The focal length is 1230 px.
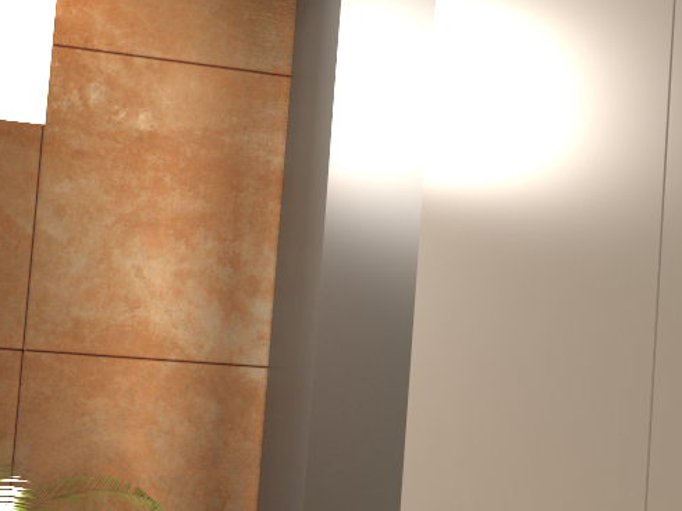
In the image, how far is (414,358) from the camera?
8.18 feet

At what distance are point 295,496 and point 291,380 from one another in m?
0.36

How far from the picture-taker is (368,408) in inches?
119

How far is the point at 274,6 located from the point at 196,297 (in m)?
1.01

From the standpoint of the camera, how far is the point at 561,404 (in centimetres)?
198

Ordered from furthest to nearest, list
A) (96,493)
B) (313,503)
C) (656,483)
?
(96,493) > (313,503) > (656,483)

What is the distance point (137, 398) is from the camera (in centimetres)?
391

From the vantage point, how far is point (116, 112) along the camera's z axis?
12.8 feet

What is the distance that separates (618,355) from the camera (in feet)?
6.05

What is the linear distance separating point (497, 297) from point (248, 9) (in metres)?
2.16

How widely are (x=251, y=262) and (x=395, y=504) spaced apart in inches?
53.6

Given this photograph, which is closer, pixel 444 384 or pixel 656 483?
pixel 656 483

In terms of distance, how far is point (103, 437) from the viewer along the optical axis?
3871mm

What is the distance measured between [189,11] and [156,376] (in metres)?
1.20

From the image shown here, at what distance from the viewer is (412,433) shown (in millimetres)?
2469

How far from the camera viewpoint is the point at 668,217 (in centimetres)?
176

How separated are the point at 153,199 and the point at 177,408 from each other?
2.23 feet

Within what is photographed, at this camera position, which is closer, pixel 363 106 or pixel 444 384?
pixel 444 384

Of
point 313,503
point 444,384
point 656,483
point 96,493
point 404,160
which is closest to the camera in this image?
point 656,483

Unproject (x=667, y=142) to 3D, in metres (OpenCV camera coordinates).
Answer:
(0.45, -0.16, 1.78)

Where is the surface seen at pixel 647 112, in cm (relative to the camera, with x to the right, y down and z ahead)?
(44, -21, 183)

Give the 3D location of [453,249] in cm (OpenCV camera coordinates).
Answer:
(21, -1, 238)
